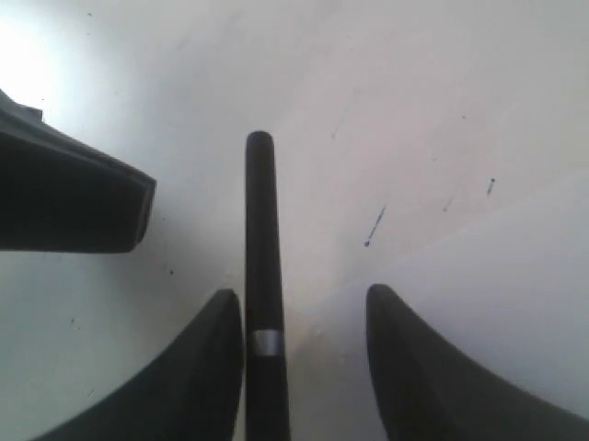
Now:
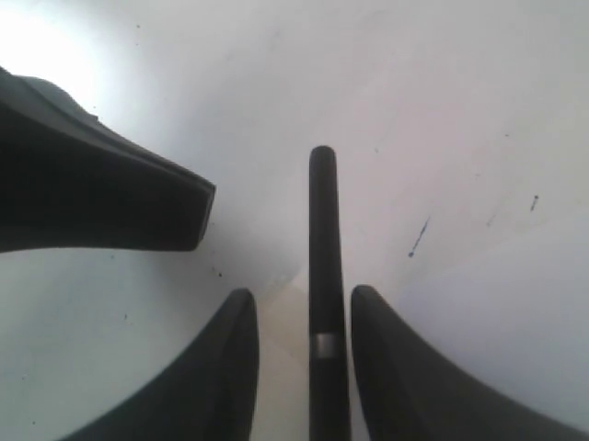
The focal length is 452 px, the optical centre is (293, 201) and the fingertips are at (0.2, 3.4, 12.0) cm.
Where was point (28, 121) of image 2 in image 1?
out of view
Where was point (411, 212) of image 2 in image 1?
[367, 200]
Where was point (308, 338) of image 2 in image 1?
[245, 336]
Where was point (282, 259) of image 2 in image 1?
[234, 254]
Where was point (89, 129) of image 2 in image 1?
[11, 118]
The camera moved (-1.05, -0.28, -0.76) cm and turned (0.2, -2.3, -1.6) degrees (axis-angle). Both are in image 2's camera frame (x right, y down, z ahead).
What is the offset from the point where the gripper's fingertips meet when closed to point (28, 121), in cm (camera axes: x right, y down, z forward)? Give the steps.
In image 1: out of view, so can't triangulate
Estimated depth ≈ 11.0 cm
Right of the camera ≈ -6.3 cm
Down from the camera ≈ -1.9 cm
From the fingertips = (right, down, depth) − fingertips = (-6.3, -1.9, 11.0) − (0.2, 3.4, 12.0) = (-6.5, -5.3, -1.0) cm
If I closed now, would that point be between the fingertips? no
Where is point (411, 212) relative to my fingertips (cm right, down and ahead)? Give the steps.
In image 1: (367, 200)
Lens distortion: small
With the camera's turn undone = (367, 200) rotated by (-0.2, 2.3, 1.6) degrees = (386, 204)
Parallax in x = 386 − 411 = -25 px
Pixels from centre = 386 − 293 = 93 px
Depth = (focal length × move right − pixels from centre × move ahead) / parallax = (452 × (-1.05) − 93 × (-0.76)) / (-25) = (-474.6 − (-70.68)) / (-25) = -403.92 / (-25) = 16.2 cm
Right of the camera = (x − centre x) × depth / focal length = (411 − 293) × 16.2 / 452 = 4.2 cm
Down from the camera = (y − centre y) × depth / focal length = (212 − 201) × 16.2 / 452 = 0.4 cm
From the fingertips = (right, down, depth) − fingertips = (4.2, 0.4, 16.2) − (0.2, 3.4, 12.0) = (4.0, -3.0, 4.2) cm
If I closed now, would that point be between the fingertips? no
